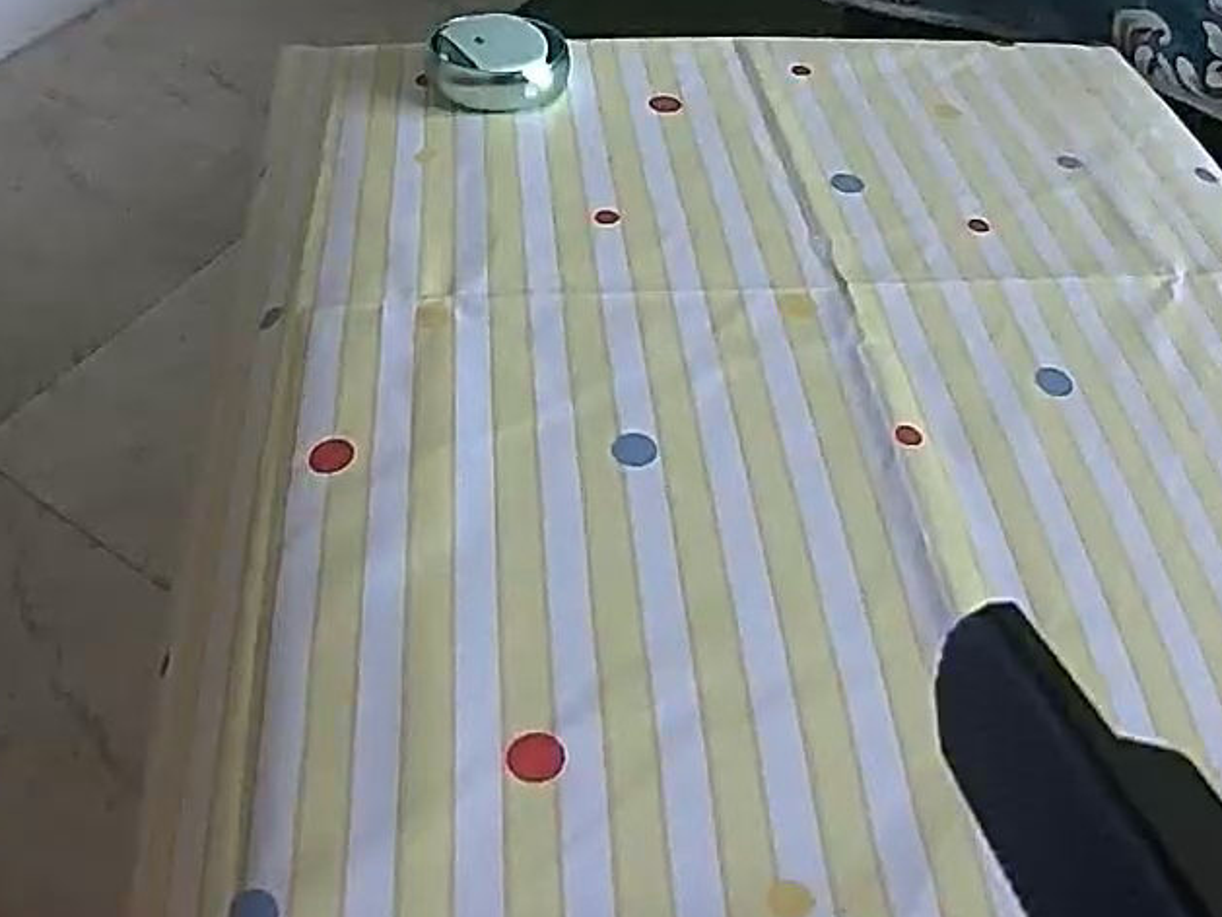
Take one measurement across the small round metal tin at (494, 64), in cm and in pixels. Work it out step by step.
Physical size ≈ 6.6 cm
Edge pixels: (426, 64), (570, 64)
Apparent size = 570 − 426 = 144 px
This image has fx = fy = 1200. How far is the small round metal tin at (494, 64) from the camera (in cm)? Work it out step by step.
Depth = focal length × physical size ÷ apparent size = 1200 × 6.6 ÷ 144 = 55.0 cm
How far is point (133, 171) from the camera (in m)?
1.277
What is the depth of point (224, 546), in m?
0.362
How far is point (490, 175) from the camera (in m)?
0.496
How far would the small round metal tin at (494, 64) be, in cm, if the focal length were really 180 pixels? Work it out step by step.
Depth = focal length × physical size ÷ apparent size = 180 × 6.6 ÷ 144 = 8.2 cm
